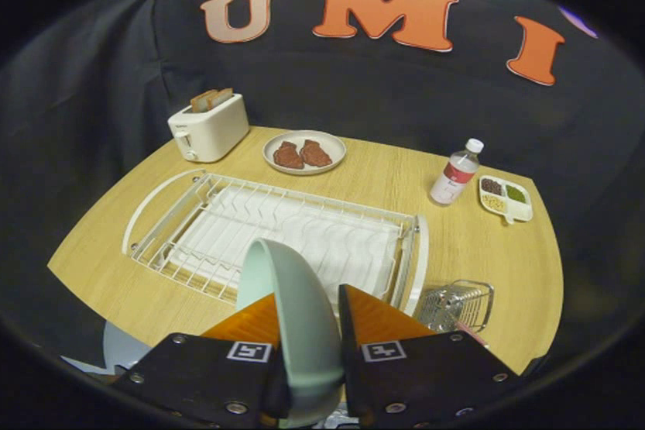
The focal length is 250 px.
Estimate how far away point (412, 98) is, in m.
0.553
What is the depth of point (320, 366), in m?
0.076
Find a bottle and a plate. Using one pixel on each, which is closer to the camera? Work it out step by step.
Bottle: at (461, 167), depth ~ 40.7 cm
Plate: at (331, 144), depth ~ 63.0 cm
Comparison: 40.7 < 63.0
Closer: bottle
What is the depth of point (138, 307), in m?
0.346
